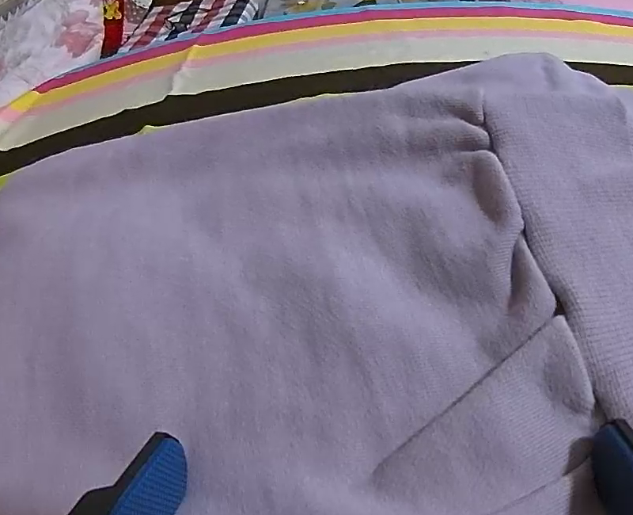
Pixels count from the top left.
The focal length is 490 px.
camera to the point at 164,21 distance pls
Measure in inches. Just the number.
49.3
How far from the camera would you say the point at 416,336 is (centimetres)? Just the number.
12.1
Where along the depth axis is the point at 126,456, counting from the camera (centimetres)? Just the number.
10.9
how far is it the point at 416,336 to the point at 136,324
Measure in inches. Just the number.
3.2
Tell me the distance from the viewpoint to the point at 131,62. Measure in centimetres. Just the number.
42.5
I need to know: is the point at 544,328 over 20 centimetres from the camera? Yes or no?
No.
